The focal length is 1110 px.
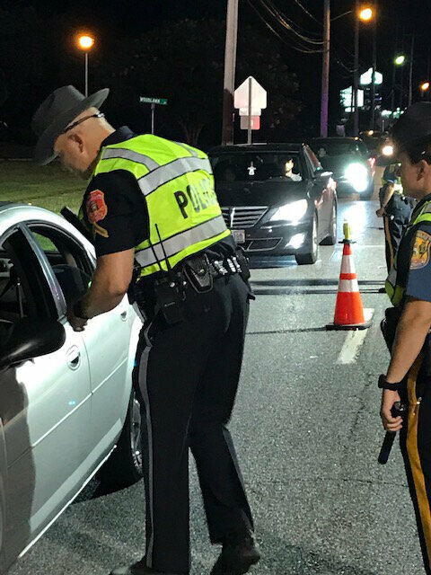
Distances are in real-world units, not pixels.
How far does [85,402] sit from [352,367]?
415 cm

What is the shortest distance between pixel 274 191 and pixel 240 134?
5361 centimetres

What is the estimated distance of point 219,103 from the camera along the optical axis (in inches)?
2421

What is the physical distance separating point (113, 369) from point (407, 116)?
1.94m

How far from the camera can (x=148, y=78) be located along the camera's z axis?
205 ft

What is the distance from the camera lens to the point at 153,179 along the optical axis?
3.85 metres

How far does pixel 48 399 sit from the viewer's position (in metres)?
4.02

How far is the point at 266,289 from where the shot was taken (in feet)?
41.0

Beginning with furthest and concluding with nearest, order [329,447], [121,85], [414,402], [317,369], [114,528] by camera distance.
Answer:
1. [121,85]
2. [317,369]
3. [329,447]
4. [114,528]
5. [414,402]

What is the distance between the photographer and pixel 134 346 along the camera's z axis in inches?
206

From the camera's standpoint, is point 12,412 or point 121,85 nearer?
point 12,412

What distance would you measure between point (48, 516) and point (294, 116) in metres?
62.8

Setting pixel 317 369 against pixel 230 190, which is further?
pixel 230 190

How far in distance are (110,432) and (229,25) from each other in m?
22.7

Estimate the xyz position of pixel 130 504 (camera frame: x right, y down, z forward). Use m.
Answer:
(-0.40, 1.01, 5.18)

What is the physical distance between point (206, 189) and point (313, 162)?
1249 centimetres

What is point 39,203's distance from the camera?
2453 cm

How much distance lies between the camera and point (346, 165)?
26703 mm

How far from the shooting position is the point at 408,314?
11.0 feet

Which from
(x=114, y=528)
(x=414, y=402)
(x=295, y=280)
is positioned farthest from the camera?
(x=295, y=280)

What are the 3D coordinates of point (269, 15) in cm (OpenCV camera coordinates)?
(363, -1816, 7431)

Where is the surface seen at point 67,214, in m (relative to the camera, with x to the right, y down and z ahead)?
(-0.64, -0.32, 4.80)

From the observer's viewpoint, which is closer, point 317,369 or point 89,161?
point 89,161
